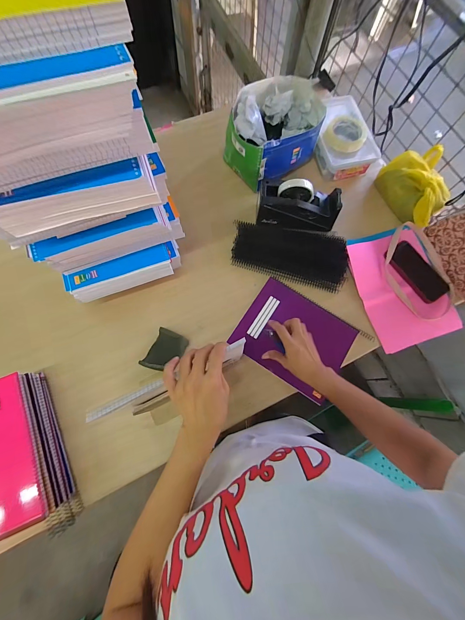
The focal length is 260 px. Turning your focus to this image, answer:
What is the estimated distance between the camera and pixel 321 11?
2.423 feet

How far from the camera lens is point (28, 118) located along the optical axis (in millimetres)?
211

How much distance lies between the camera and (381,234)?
681mm

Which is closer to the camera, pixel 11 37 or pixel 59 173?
pixel 11 37

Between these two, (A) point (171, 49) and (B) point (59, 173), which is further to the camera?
(A) point (171, 49)

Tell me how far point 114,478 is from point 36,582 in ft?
5.058

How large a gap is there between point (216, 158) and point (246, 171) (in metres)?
0.133

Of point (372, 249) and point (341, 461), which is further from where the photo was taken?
point (372, 249)

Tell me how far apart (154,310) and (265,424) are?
0.379m

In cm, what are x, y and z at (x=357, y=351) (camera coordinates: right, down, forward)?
(29.4, 9.9, 61.3)

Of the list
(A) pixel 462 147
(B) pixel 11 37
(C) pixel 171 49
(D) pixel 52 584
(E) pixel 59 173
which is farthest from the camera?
(C) pixel 171 49

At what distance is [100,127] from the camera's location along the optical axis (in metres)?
0.245

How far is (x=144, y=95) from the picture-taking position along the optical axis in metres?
2.127

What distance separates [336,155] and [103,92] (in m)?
0.728

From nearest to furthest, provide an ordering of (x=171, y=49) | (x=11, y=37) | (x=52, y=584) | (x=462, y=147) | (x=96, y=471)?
(x=11, y=37) → (x=96, y=471) → (x=462, y=147) → (x=52, y=584) → (x=171, y=49)

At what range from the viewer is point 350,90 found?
0.844m

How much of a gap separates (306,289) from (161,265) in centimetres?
35.9

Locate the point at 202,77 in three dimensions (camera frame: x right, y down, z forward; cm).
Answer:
(-21.6, -165.1, 184.9)

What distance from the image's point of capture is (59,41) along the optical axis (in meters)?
0.197

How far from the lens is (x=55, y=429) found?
0.533 m

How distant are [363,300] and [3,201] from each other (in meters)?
0.697

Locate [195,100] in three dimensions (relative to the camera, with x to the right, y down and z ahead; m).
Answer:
(-0.292, -1.631, 2.029)

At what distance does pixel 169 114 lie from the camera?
2.008m
